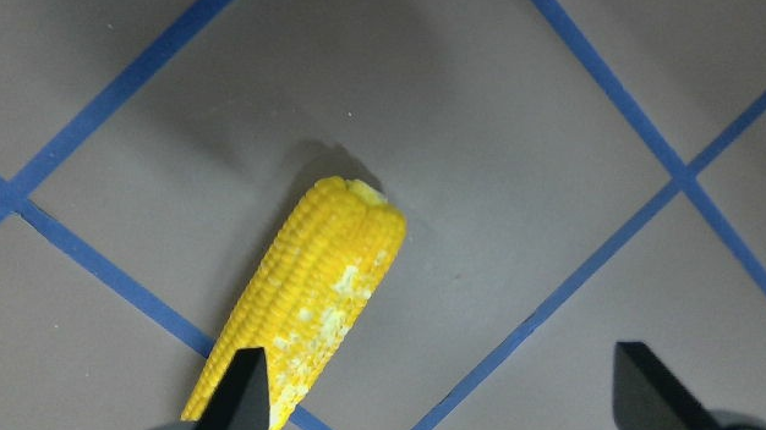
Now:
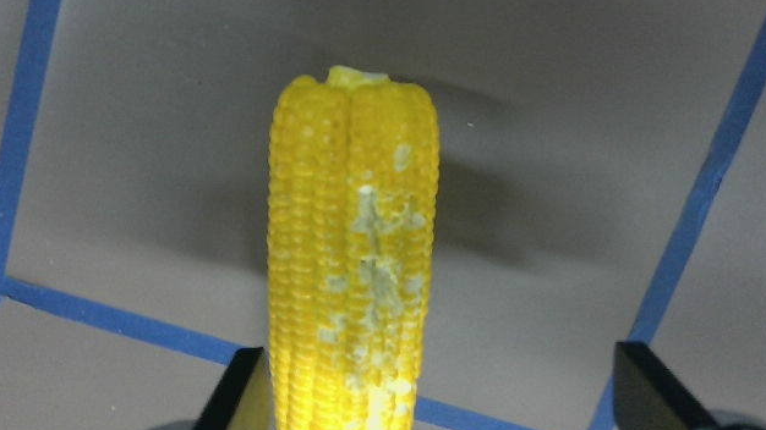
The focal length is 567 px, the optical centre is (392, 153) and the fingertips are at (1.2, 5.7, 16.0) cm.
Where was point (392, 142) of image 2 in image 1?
[379, 247]
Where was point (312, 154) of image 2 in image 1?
[330, 234]
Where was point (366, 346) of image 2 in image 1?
[301, 359]
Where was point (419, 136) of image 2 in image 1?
[393, 247]
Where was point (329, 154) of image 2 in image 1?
[342, 239]
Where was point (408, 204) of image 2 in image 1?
[368, 284]
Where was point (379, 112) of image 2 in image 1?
[380, 227]
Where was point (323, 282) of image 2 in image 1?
[296, 311]
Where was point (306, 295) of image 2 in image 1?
[279, 313]
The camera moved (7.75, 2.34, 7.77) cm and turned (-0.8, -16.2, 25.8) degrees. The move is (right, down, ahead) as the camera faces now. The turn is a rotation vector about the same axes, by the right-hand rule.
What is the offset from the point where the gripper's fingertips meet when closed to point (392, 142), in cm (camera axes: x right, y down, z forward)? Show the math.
Match in image 1: (379, 247)
Lens distortion: small
With the camera's turn undone = (379, 247) rotated by (0.8, 16.2, -25.8) degrees = (580, 202)
Parallax in x = 580 - 392 = 188 px
Pixels from centre = 580 - 392 = 188 px
Depth = (focal length * move right - pixels from centre * move ahead) / parallax = (567 * 7.75 - 188 * 7.77) / 188 = (4394.25 - 1460.76) / 188 = 2933.49 / 188 = 15.6 cm
Right of the camera = (x - centre x) * depth / focal length = (392 - 392) * 15.6 / 567 = 0.0 cm
Down from the camera = (y - centre y) * depth / focal length = (142 - 153) * 15.6 / 567 = -0.3 cm
Offset = (right, down, depth) - fingertips = (0.0, -0.3, 15.6) - (1.2, 5.7, 16.0) = (-1.2, -6.0, -0.4) cm
Would the fingertips close on that exact spot? no
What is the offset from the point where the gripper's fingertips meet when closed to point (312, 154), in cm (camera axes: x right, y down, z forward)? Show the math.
Match in image 1: (330, 234)
Lens distortion: small
With the camera's turn undone = (330, 234) rotated by (0.8, 16.2, -25.8) degrees = (527, 211)
Parallax in x = 527 - 312 = 215 px
Pixels from centre = 527 - 392 = 135 px
Depth = (focal length * move right - pixels from centre * move ahead) / parallax = (567 * 7.75 - 135 * 7.77) / 215 = (4394.25 - 1048.95) / 215 = 3345.3 / 215 = 15.6 cm
Right of the camera = (x - centre x) * depth / focal length = (312 - 392) * 15.6 / 567 = -2.2 cm
Down from the camera = (y - centre y) * depth / focal length = (154 - 153) * 15.6 / 567 = 0.0 cm
Offset = (right, down, depth) - fingertips = (-2.2, 0.0, 15.6) - (1.2, 5.7, 16.0) = (-3.4, -5.7, -0.4) cm
Would the fingertips close on that exact spot? no
